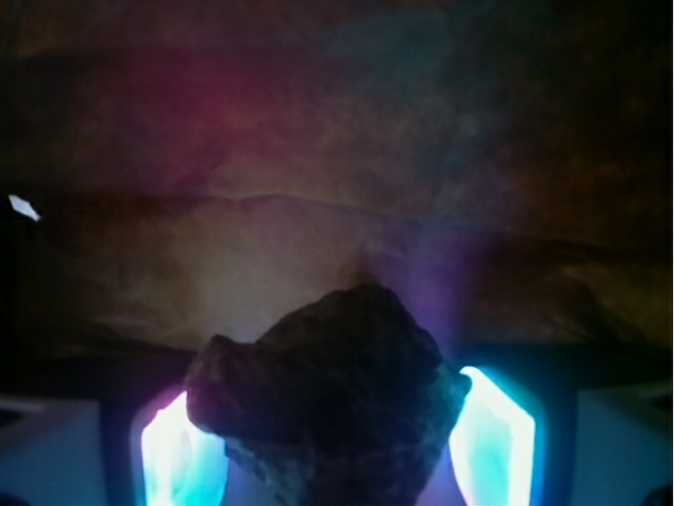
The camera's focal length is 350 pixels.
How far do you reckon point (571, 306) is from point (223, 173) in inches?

2.4

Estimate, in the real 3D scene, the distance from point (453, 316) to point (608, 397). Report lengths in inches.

1.0

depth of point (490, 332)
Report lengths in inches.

2.3

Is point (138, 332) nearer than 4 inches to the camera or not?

yes

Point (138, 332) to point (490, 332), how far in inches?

2.4

